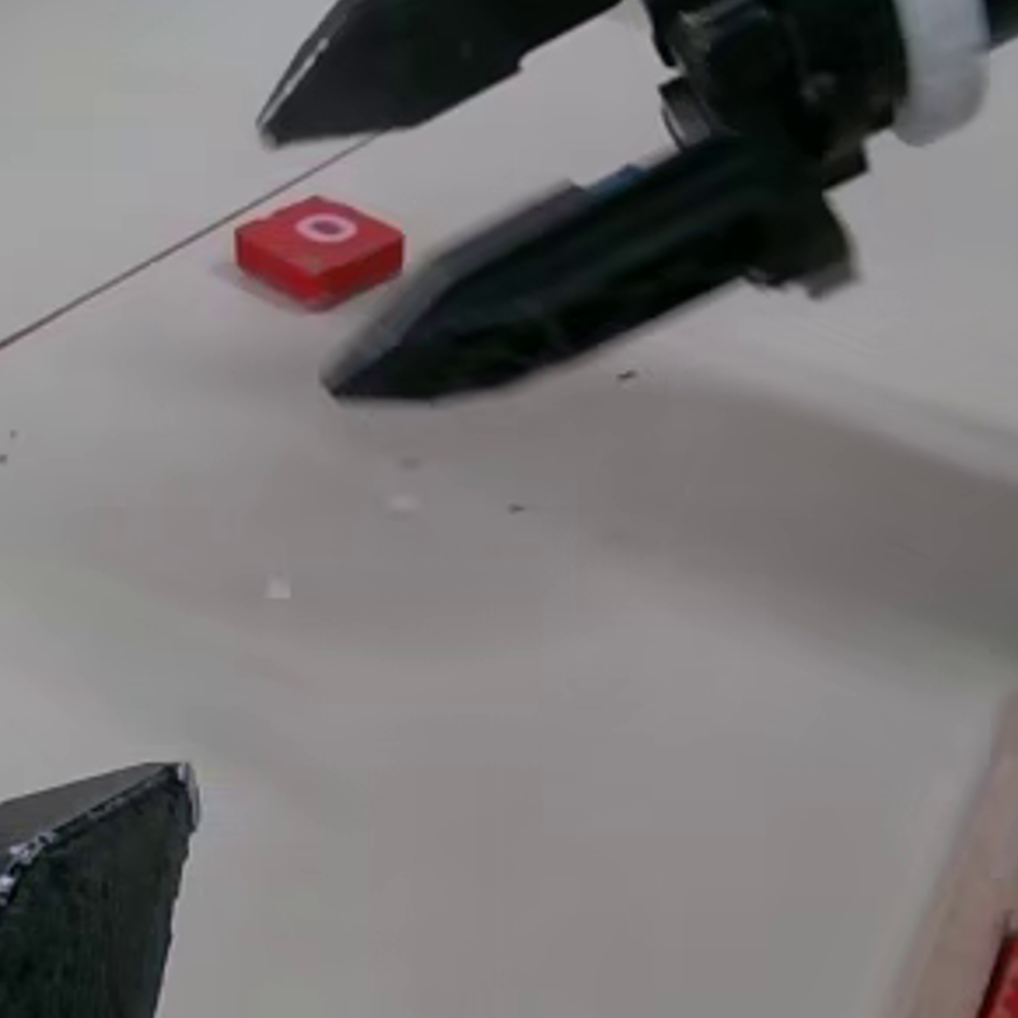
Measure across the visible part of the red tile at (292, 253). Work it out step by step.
Actual size ≈ 4.0 cm
Opposite edges: (232, 253), (404, 253)
Size in pixels = 404 − 232 = 172 px
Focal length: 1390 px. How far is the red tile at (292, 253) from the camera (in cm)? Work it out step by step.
Distance = focal length × actual size ÷ size in pixels = 1390 × 4.0 ÷ 172 = 32.3 cm
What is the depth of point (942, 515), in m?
0.283
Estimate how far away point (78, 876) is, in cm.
8.2
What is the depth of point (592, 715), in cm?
23.2
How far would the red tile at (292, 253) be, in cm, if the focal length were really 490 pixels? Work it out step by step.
Distance = focal length × actual size ÷ size in pixels = 490 × 4.0 ÷ 172 = 11.4 cm
